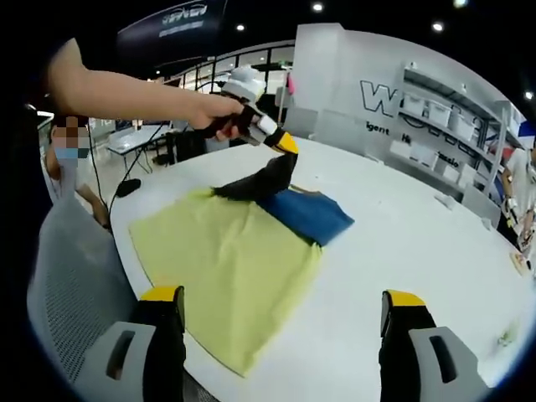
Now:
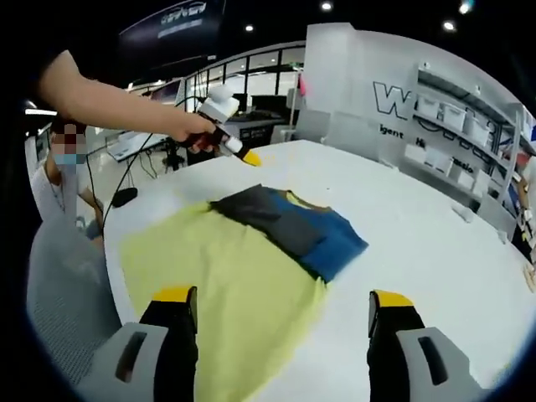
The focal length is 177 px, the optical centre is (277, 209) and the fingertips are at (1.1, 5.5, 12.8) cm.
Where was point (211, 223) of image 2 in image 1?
[216, 205]
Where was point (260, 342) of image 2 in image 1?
[268, 297]
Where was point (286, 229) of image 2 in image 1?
[284, 207]
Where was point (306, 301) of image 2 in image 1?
[304, 262]
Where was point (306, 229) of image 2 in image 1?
[301, 208]
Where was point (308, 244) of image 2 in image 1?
[303, 218]
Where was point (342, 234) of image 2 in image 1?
[332, 211]
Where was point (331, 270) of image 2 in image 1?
[324, 238]
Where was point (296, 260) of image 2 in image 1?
[294, 230]
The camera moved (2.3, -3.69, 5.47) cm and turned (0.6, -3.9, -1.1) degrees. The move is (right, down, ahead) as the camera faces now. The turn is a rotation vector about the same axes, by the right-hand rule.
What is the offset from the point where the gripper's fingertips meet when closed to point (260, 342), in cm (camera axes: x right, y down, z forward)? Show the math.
Same point in image 1: (268, 297)
Lens distortion: too large to triangulate
Depth ~ 16.9 cm
Right of the camera ~ -2.0 cm
Down from the camera ~ 16.0 cm
Offset = (right, down, depth) - fingertips = (-2.0, 16.0, 16.9) - (1.1, 5.5, 12.8) = (-3.1, 10.5, 4.1) cm
Between the fingers? no
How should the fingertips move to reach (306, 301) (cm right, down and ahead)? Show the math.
Same point in image 1: (304, 262)
Lens distortion: too large to triangulate
Depth ~ 22.2 cm
Right of the camera ~ 4.0 cm
Down from the camera ~ 12.8 cm
Offset = (right, down, depth) - fingertips = (4.0, 12.8, 22.2) - (1.1, 5.5, 12.8) = (2.9, 7.3, 9.4) cm
Between the fingers? no
